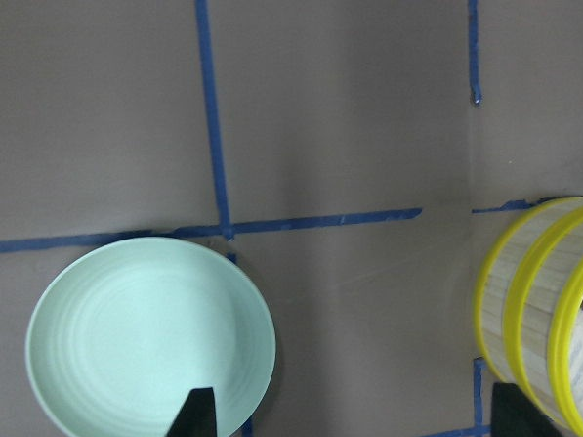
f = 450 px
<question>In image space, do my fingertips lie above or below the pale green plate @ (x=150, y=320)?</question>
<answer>Below.</answer>
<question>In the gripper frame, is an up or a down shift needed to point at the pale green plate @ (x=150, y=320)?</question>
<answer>Down.</answer>
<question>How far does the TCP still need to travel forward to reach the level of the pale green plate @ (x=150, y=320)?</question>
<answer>About 23.9 centimeters.</answer>
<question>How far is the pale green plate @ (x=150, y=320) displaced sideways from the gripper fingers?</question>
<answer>16.1 centimeters to the left.</answer>
